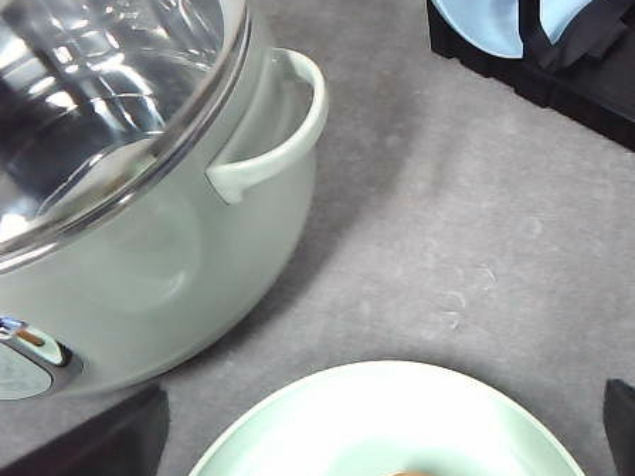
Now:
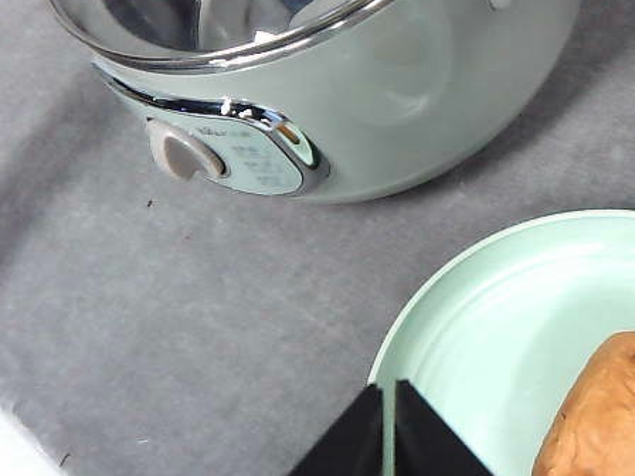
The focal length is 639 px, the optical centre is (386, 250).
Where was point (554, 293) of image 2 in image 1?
[325, 449]
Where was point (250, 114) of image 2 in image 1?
out of view
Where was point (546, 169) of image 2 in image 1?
[306, 329]
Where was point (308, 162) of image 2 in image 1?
[56, 361]
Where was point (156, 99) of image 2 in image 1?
out of view
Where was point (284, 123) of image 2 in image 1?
[24, 329]
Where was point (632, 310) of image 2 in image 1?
[395, 452]
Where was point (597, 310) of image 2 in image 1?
[365, 458]
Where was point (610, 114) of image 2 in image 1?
[355, 273]
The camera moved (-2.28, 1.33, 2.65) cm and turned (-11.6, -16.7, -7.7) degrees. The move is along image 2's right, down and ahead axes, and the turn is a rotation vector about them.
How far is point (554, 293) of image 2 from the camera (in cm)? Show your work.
Same point in image 1: (325, 449)
Lens distortion: small
With the camera's turn undone = (325, 449) rotated by (11.6, 16.7, 7.7) degrees = (495, 317)
Disparity in x = 495 - 554 = -59 px
Pixels from centre = 495 - 386 = 109 px
Depth = (focal length * move right - pixels from centre * move ahead) / disparity = (639 * (-2.28) - 109 * 2.65) / (-59) = (-1456.92 - 288.85) / (-59) = -1745.77 / (-59) = 29.6 cm
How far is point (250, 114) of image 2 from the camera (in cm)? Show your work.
Same point in image 1: out of view, so can't triangulate
Depth by eye ≈ 26.2 cm
